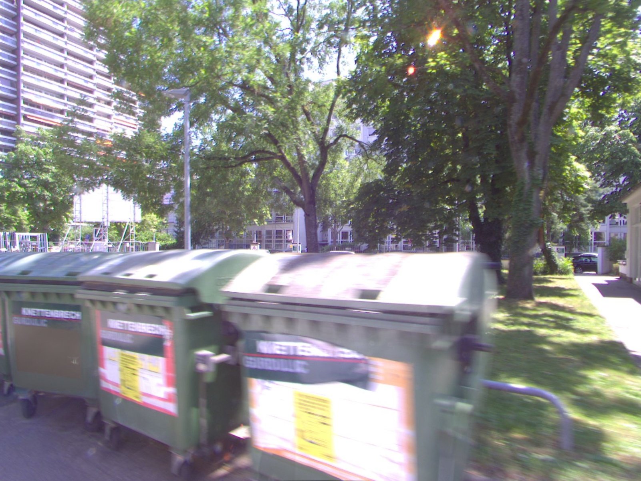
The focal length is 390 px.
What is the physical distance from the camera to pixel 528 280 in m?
9.45

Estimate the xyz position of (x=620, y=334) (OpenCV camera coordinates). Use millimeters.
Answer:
(5438, 1644, 7102)

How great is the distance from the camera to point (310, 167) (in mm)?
14412

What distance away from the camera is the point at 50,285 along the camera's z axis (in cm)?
322

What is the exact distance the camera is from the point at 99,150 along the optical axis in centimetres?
1049

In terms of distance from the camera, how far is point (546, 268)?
74.5 feet

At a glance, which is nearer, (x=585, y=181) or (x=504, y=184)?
(x=504, y=184)

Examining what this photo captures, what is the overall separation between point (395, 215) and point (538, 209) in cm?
855

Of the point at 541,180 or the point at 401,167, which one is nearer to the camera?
the point at 541,180

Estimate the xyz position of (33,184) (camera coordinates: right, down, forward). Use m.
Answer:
(-22.68, -4.23, 31.22)

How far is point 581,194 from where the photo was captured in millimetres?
18465

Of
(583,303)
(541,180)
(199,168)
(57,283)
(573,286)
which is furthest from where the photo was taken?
(573,286)

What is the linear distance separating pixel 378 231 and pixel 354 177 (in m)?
3.36

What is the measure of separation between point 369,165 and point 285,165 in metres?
5.83

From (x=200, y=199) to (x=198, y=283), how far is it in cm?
1754

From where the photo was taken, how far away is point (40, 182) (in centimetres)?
3177

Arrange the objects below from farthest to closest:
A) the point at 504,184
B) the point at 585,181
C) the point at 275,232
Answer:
the point at 275,232, the point at 585,181, the point at 504,184

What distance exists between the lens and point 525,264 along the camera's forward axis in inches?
373

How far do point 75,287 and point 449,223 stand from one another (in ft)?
49.1

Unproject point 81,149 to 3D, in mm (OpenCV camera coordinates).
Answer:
(-6719, -2462, 11089)

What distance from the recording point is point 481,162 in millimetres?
13620

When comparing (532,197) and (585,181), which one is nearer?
(532,197)

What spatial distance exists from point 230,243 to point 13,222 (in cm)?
2987
